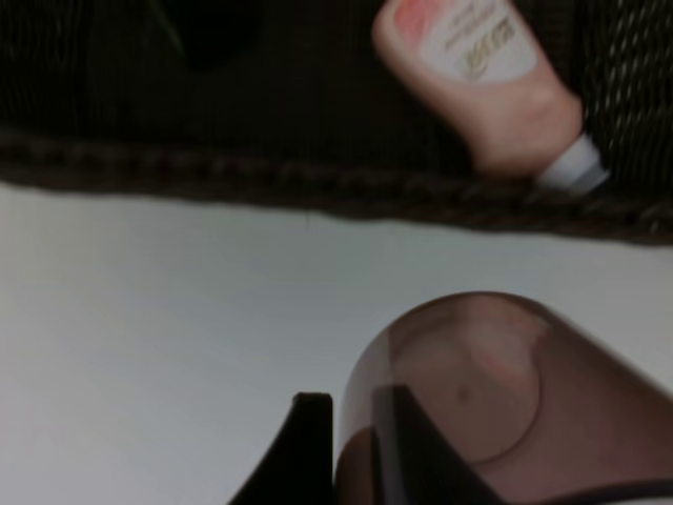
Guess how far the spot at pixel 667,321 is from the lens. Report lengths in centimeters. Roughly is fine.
31 centimeters
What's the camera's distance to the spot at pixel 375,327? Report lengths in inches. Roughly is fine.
11 inches
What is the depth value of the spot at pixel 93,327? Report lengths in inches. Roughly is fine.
11 inches
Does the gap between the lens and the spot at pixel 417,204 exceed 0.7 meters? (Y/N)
N
